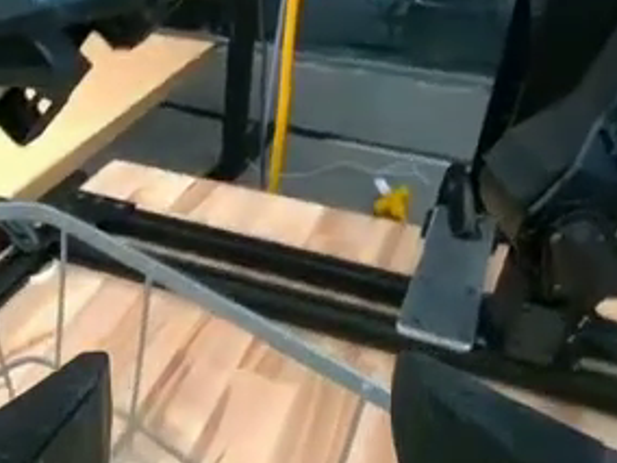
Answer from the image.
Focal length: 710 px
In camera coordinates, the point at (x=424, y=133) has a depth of 243 cm.
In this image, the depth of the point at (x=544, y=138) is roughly 44 cm.
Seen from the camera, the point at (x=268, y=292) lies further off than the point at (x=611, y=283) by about 10 cm.
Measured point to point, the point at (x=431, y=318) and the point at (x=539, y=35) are 40 cm apart.
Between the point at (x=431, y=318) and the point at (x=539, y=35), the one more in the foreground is the point at (x=431, y=318).
